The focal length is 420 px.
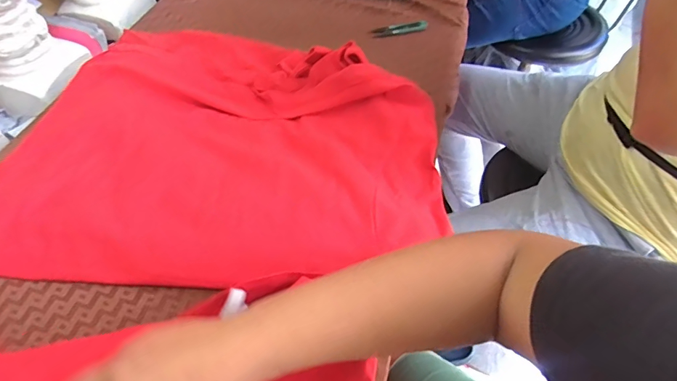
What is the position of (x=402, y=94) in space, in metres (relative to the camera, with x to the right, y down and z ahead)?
(0.082, -0.122, 0.532)

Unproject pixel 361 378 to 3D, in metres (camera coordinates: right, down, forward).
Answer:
(0.019, 0.156, 0.346)

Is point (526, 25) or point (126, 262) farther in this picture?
point (526, 25)

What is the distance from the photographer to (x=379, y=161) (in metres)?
0.492

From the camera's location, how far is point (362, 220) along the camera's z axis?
0.424m

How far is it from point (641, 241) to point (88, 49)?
2.907 feet

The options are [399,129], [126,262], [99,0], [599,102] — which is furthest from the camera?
[99,0]

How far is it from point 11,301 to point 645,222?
2.378 feet

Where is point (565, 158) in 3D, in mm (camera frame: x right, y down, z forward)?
(354, -49, 649)

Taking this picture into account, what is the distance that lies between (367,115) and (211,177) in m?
0.203

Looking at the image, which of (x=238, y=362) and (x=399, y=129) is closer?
(x=238, y=362)

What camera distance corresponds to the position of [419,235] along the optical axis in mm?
417

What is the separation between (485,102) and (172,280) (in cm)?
67.8

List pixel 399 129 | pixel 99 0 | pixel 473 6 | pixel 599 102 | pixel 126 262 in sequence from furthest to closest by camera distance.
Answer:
pixel 473 6, pixel 99 0, pixel 599 102, pixel 399 129, pixel 126 262

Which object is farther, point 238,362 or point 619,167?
point 619,167

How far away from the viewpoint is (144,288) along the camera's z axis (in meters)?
0.417

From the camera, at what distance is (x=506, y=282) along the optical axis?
0.285 metres

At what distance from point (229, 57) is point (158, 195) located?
0.924 ft

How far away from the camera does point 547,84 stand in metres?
0.759

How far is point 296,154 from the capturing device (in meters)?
0.488

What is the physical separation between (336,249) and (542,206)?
14.09 inches

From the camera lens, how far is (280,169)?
46.8 cm

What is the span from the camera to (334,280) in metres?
0.281
